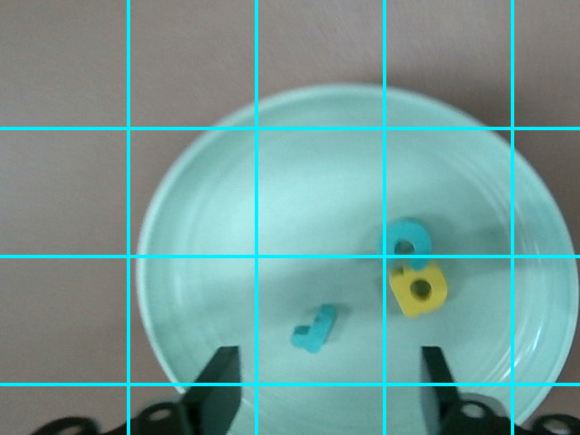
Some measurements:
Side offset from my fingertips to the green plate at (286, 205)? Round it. Estimate: 2 centimeters left.
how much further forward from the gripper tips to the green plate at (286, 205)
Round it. I'd say 5 centimeters.
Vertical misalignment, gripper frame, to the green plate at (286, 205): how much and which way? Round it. About 6 centimeters up.
